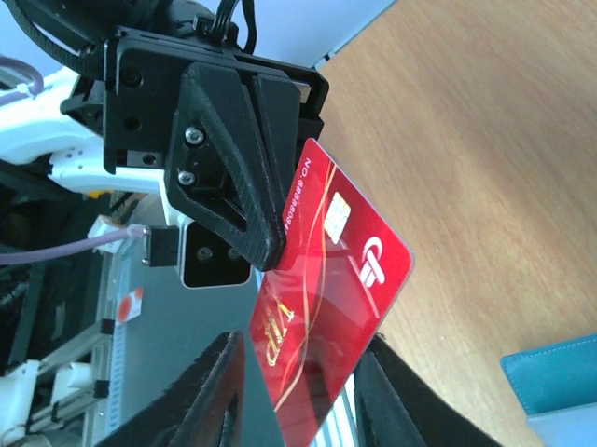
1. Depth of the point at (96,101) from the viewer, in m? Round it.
0.25 m.
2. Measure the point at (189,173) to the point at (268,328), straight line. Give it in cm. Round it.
7 cm.
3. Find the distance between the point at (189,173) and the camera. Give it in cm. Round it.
15 cm.
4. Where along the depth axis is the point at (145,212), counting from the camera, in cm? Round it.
79 cm.
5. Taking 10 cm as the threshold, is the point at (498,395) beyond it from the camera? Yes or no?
Yes.
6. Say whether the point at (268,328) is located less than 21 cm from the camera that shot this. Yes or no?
Yes.
